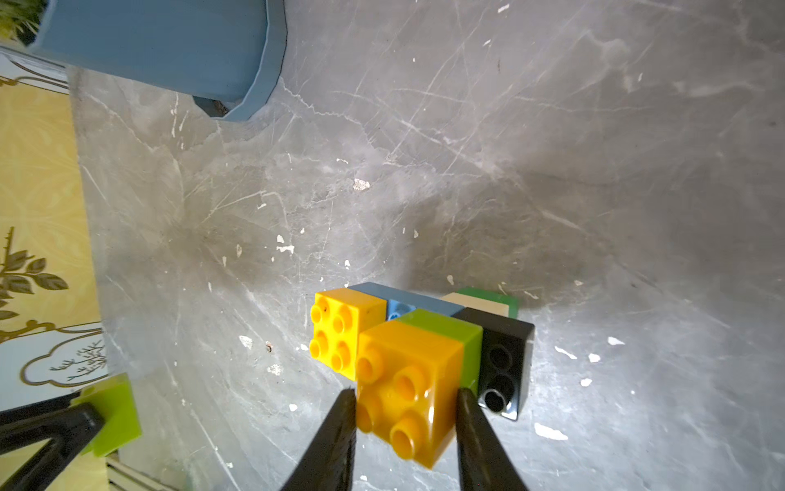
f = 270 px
- In gripper terms, how much left/right and up/down until the tool tip points at the yellow end brick at <407, 374>? Give it in inches. Answer in JSON. Positive means right and down.
- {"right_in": 0.0, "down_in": -1.0}
- Checking: how far is the yellow end brick at <407, 374> from my camera right now? Give it in inches. Answer in JSON.
- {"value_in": 2.9}
